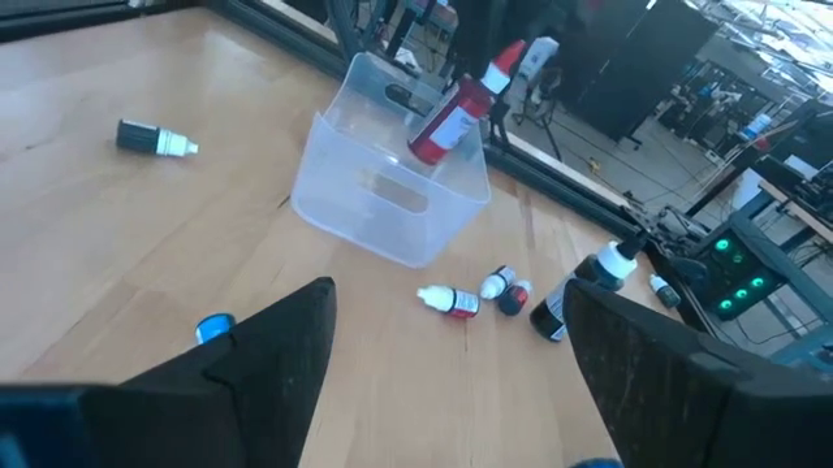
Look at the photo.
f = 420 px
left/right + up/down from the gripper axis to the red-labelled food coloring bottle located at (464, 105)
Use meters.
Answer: It's 0.027 meters right and 0.034 meters up.
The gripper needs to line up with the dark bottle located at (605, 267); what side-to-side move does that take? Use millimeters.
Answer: Maybe 134 millimeters right.
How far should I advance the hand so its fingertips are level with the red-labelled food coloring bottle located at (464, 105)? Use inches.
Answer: About 10.4 inches along the axis.
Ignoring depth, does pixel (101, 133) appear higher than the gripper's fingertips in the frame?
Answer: Yes.
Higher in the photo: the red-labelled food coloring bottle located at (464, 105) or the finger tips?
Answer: In the photo, the red-labelled food coloring bottle located at (464, 105) appears higher than the finger tips.
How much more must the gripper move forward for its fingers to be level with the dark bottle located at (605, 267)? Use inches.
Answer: 7.7 inches along the approach axis.
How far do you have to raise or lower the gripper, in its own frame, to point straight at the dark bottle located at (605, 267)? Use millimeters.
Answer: Move 81 millimeters down.
